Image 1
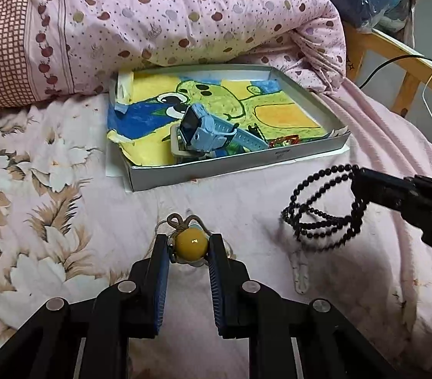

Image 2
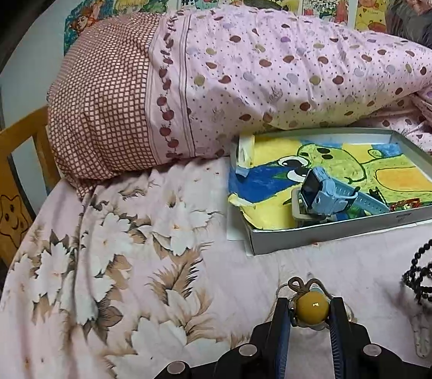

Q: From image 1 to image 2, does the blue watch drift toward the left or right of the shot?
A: Right
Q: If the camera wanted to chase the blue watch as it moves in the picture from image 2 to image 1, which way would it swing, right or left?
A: Left
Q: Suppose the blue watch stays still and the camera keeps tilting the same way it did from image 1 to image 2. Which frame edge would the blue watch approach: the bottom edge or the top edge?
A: The bottom edge
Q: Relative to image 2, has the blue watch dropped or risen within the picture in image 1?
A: Risen
